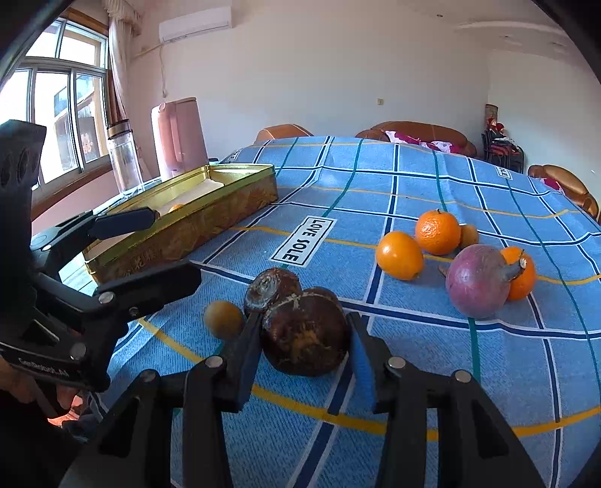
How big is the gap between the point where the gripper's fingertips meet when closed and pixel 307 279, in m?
0.057

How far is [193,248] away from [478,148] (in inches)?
177.73

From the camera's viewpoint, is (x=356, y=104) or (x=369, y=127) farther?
(x=369, y=127)

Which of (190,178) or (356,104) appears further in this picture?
(356,104)

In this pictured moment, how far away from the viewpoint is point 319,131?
7.856ft

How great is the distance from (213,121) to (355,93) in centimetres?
167.4

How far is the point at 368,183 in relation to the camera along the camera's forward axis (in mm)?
363

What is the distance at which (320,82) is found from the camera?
2055 mm

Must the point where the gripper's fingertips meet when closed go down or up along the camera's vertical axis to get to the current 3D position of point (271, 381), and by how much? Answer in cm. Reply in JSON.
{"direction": "down", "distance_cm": 3.1}

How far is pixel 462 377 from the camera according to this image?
61 millimetres

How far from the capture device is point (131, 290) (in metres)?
0.076

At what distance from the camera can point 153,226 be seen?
7.38 inches

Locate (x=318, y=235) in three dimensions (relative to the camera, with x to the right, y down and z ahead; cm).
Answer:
(1.6, -2.4, 23.8)

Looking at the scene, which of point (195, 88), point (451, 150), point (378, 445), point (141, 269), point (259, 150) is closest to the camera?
point (378, 445)

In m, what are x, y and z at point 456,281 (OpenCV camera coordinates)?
(0.100, 0.015, 0.127)

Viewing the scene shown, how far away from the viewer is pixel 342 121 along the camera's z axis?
2377 mm

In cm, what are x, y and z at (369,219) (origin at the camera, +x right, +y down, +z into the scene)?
(7.7, -4.5, 26.0)

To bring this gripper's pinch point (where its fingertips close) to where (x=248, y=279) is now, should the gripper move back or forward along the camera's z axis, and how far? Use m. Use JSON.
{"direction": "forward", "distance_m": 0.057}

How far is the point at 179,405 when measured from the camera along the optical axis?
6.1 cm

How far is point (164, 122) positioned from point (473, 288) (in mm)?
551

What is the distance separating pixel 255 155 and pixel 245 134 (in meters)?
2.126

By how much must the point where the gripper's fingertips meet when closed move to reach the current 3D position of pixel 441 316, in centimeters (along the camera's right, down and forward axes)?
(9.5, 0.4, 0.6)

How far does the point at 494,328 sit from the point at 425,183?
0.980ft

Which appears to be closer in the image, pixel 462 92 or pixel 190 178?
pixel 190 178

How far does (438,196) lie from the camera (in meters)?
0.313

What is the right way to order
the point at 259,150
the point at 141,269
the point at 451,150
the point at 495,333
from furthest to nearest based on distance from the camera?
the point at 451,150, the point at 259,150, the point at 141,269, the point at 495,333

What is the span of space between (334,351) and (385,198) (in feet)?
0.896
